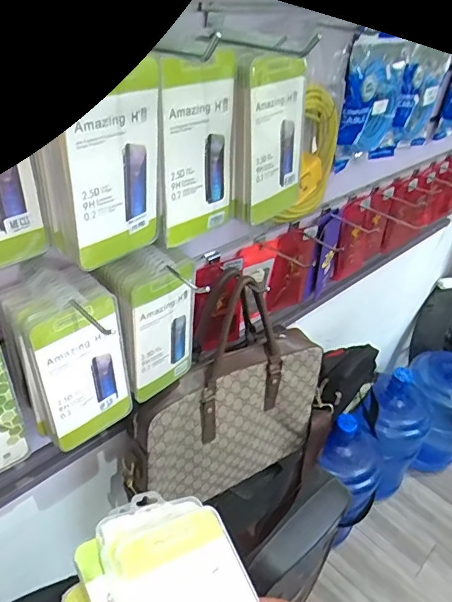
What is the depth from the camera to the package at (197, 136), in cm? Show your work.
Opposite edges: (175, 56), (177, 247)
Real size across the view: about 18.2 cm
Size in pixels = sqrt((177 - 175)^2 + (247 - 56)^2) = 191 px
Focal length: about 480 px
Distance = focal length * real size / size in pixels = 480 * 18.2 / 191 = 45.7 cm
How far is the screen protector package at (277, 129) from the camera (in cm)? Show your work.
Opposite edges: (277, 55), (277, 215)
Real size across the view: about 17.1 cm
Size in pixels = 215 - 55 = 160 px
Distance = focal length * real size / size in pixels = 480 * 17.1 / 160 = 51.3 cm
